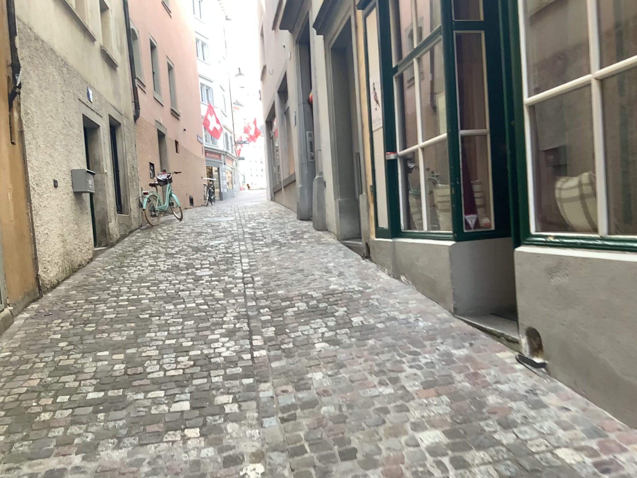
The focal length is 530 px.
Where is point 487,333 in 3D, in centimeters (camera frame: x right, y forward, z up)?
(116, 354, -63)

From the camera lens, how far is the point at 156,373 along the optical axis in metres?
3.28

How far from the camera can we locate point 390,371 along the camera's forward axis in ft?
10.0

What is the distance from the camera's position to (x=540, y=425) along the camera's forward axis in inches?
91.9

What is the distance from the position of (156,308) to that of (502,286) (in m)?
2.92

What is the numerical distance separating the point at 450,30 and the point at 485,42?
0.28m

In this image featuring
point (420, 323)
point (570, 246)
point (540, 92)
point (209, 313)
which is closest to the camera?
point (570, 246)

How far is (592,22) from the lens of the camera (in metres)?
2.57

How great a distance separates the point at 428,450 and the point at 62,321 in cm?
351

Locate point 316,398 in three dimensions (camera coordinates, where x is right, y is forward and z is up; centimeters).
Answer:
(2, 280, -84)

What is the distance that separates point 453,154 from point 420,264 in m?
1.03

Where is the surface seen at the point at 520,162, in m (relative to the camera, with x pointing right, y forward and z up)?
(1.19, 3.05, 0.44)

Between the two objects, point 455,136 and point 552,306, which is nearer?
point 552,306

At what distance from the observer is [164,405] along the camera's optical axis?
284 centimetres

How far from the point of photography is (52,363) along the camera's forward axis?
11.6 feet

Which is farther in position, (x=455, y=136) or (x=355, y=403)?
(x=455, y=136)

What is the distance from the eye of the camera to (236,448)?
238 centimetres

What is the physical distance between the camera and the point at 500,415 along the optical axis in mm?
2445

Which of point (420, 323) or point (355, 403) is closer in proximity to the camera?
point (355, 403)

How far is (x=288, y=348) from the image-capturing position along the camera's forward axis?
355 centimetres

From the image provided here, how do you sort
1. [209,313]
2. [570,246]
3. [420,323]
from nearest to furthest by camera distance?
[570,246] → [420,323] → [209,313]

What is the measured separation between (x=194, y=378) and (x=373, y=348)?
1.13 metres

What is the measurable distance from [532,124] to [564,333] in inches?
45.0
